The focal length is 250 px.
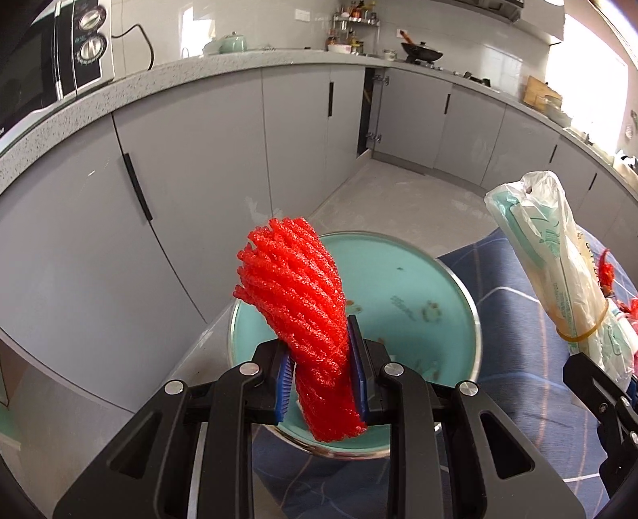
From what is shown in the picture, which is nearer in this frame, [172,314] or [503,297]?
[503,297]

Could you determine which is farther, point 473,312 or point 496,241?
point 496,241

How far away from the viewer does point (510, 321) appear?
175 millimetres

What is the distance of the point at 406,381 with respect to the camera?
69mm

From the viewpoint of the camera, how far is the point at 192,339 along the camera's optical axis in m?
0.672

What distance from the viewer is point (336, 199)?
1.353 m

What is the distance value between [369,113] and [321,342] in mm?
1831

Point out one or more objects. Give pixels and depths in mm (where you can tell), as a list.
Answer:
- red foam net (303,302)
- round teal bin (420,294): 270 mm

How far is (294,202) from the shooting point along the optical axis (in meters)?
0.952

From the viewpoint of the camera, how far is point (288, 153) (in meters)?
0.766

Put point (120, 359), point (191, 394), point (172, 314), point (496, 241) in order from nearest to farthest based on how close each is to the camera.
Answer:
1. point (191, 394)
2. point (496, 241)
3. point (120, 359)
4. point (172, 314)

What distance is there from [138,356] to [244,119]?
2.137 ft

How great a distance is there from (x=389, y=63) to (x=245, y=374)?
1759mm

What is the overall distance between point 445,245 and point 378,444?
1227 millimetres

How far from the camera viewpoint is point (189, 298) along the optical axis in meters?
0.606

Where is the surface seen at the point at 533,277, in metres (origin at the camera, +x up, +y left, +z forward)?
(-0.010, -0.115, 0.097)

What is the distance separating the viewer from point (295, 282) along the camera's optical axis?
9.2 cm

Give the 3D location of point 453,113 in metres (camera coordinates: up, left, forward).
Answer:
(0.939, -0.864, 1.228)
